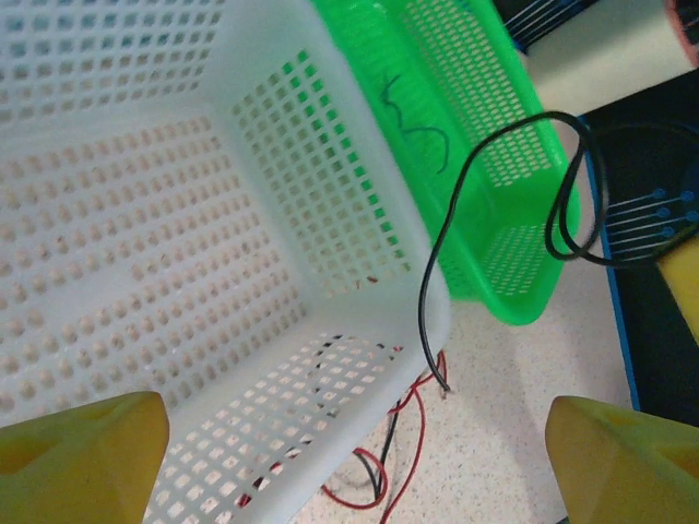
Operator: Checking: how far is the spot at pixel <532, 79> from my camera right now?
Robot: It's roughly 71.5 cm from the lens.
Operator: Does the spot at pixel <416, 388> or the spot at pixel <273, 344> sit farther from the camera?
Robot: The spot at pixel <416, 388> is further.
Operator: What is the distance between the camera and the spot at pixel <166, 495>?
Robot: 21.4 cm or so.
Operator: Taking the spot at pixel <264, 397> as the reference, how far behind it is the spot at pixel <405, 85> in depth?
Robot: The gap is 21.9 cm.
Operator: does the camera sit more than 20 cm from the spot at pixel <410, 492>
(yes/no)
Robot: Yes.
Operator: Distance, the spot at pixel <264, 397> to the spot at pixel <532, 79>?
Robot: The distance is about 70.0 cm.
